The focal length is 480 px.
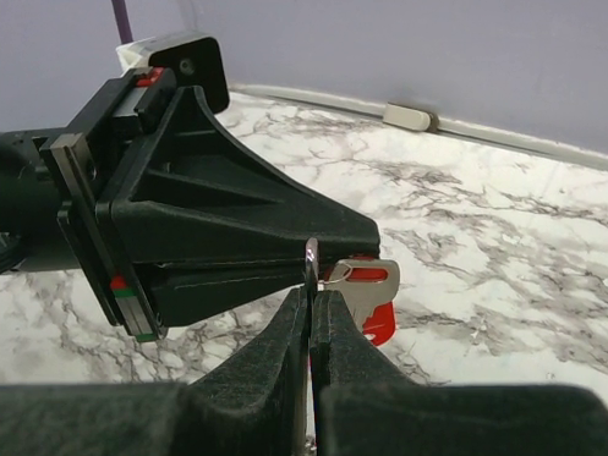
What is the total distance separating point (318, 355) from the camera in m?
0.09

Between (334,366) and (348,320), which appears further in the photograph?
(348,320)

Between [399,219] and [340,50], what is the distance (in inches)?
10.50

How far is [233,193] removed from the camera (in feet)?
0.55

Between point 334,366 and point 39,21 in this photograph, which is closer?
point 334,366

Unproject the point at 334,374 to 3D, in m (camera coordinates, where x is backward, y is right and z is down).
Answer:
(-0.081, 0.005, 0.025)

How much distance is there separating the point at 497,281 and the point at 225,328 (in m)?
0.23

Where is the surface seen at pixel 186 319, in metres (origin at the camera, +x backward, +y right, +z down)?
(-0.174, -0.042, 0.033)

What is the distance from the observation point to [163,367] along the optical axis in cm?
38.7

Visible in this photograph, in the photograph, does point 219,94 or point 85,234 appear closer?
point 85,234

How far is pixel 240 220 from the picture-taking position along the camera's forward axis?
0.16m

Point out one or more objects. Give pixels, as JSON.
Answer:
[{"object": "red tag", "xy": [377, 323]}]

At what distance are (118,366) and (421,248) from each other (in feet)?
0.90

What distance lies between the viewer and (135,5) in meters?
0.67

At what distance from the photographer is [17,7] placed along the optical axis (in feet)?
1.82

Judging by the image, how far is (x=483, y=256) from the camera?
40.7 centimetres

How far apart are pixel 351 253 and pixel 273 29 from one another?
571 millimetres

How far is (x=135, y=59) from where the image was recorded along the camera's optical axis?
24.2cm
